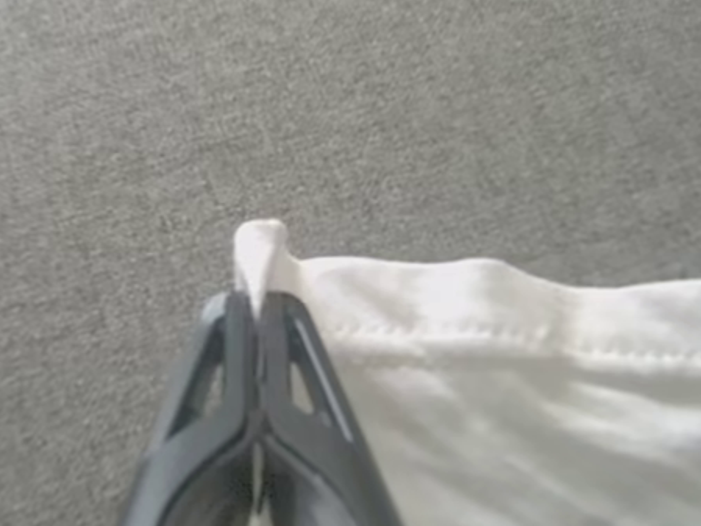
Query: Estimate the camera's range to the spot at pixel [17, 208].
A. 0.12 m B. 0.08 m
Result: A. 0.12 m
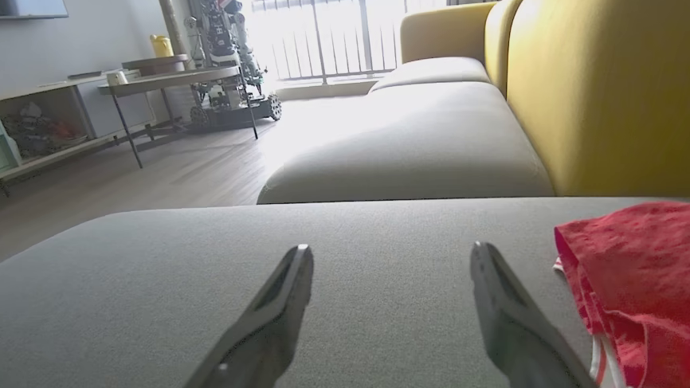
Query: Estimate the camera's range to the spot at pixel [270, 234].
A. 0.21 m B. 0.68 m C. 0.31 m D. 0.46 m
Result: D. 0.46 m
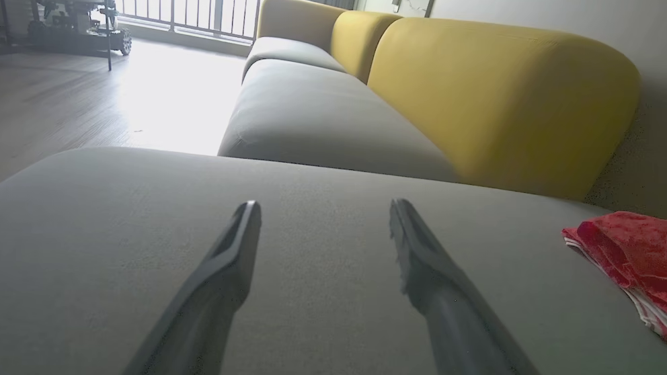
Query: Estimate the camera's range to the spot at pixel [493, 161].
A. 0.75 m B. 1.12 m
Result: A. 0.75 m
